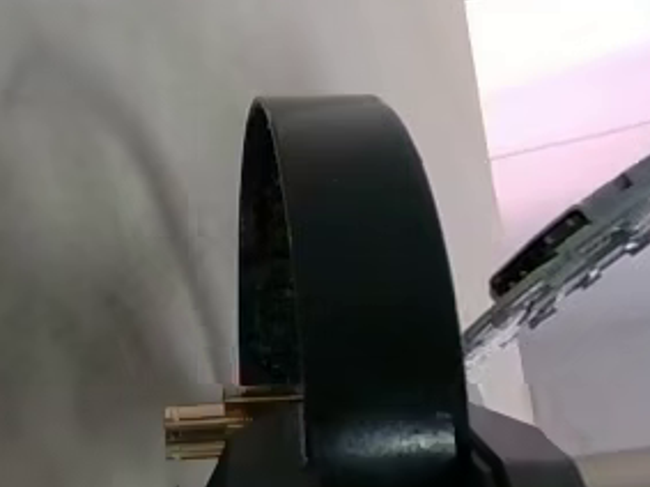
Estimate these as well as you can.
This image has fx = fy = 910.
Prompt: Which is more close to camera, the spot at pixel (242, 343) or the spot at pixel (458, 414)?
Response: The spot at pixel (458, 414)

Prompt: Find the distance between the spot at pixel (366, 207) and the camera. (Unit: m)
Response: 0.090 meters

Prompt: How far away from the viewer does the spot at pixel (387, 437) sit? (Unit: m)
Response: 0.078 meters

